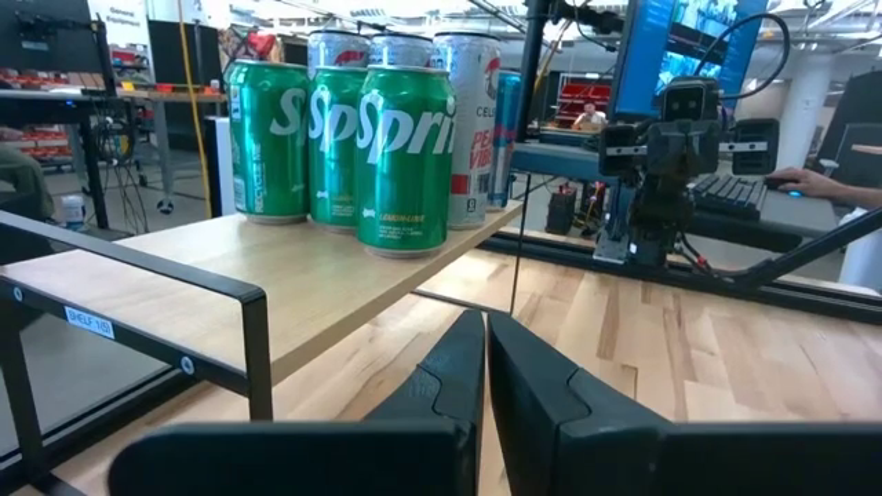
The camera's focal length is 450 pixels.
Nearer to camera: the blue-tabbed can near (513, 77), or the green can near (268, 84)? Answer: The green can, it seems.
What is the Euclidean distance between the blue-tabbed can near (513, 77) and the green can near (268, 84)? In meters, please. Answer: ~0.22 meters
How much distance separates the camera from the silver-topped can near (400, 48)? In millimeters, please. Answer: Its depth is about 368 millimeters.
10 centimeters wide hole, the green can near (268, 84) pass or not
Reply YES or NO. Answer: YES
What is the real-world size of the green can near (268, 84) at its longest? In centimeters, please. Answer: Estimated 12 centimeters.
